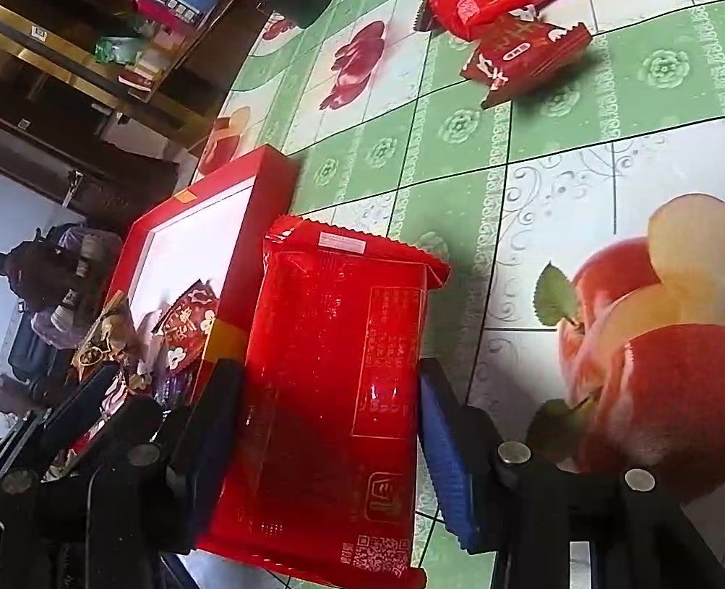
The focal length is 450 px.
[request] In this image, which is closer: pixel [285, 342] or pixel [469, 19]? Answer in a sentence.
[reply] Pixel [285, 342] is closest.
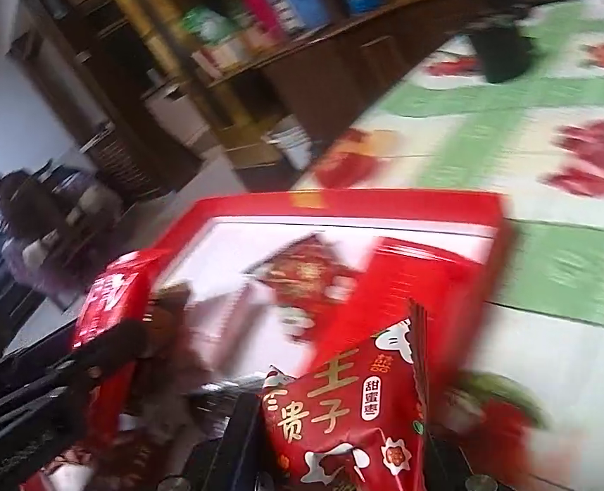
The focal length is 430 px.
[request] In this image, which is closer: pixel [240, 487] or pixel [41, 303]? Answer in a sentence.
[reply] Pixel [240, 487] is closest.
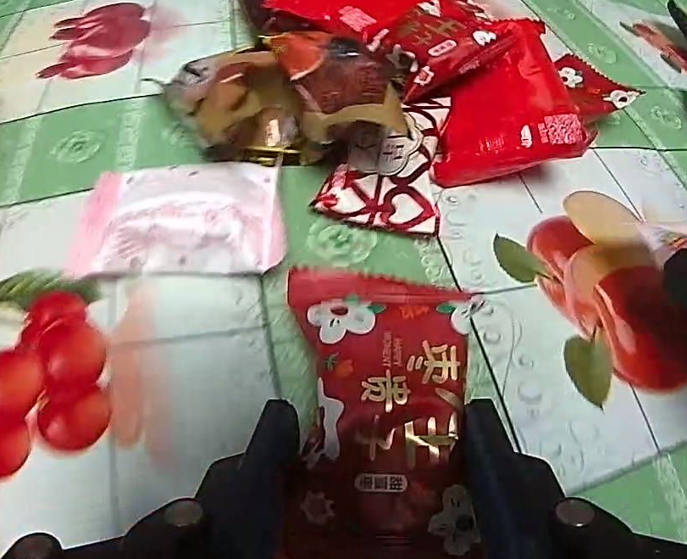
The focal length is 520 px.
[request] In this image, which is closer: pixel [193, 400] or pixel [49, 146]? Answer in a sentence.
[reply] Pixel [193, 400] is closest.
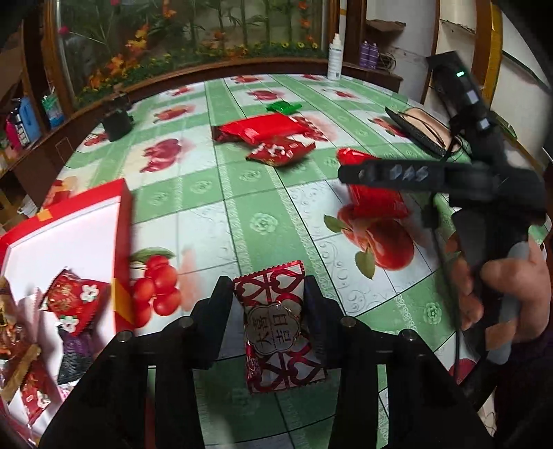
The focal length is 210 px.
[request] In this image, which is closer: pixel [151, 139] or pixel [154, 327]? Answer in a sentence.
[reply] Pixel [154, 327] is closest.
